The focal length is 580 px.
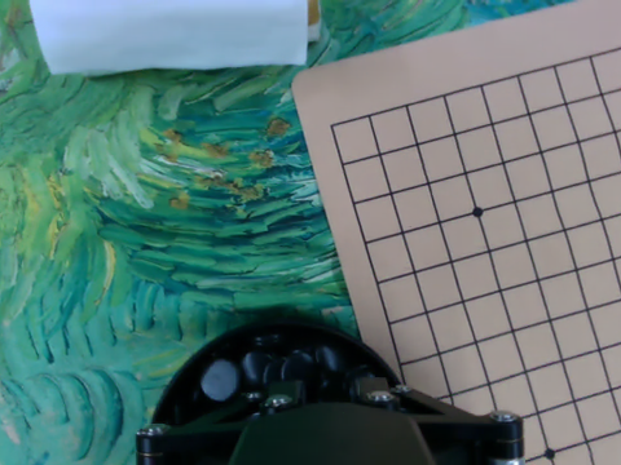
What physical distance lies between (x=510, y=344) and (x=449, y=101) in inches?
5.72

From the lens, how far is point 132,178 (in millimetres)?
334

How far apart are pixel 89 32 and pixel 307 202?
0.457 feet

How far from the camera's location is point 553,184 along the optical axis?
33.8 cm

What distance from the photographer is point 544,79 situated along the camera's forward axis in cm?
34.3

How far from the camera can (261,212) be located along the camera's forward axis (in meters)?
0.333

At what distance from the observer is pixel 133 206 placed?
1.085 feet

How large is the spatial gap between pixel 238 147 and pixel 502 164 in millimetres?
154

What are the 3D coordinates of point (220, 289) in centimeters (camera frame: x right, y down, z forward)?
(-5.0, 3.2, 32.8)

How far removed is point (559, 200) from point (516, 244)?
36mm

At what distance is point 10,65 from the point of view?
340 mm

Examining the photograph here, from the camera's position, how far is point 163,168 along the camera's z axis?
336 mm

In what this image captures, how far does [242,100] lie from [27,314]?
0.168 metres

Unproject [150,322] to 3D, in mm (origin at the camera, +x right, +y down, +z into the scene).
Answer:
(-88, 50, 326)

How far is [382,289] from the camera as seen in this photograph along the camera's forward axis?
0.330 metres

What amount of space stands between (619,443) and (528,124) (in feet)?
0.626

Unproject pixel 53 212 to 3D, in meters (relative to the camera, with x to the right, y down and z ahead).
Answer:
(-0.141, -0.011, 0.330)

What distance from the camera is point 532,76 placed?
343 millimetres
